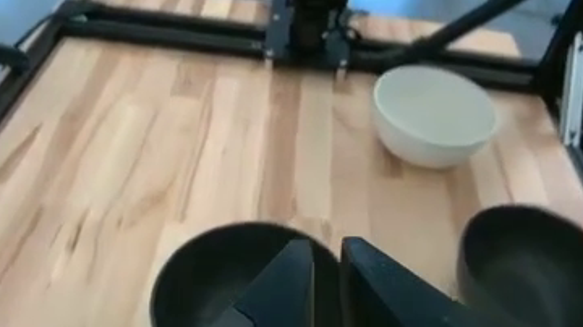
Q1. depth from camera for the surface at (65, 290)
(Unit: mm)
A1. 473

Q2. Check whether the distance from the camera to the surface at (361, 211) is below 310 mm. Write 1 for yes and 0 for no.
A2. 0

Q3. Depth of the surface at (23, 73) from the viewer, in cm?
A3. 67.9

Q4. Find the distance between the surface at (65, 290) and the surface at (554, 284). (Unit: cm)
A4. 46.7

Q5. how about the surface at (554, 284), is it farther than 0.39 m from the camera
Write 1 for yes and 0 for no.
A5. 1

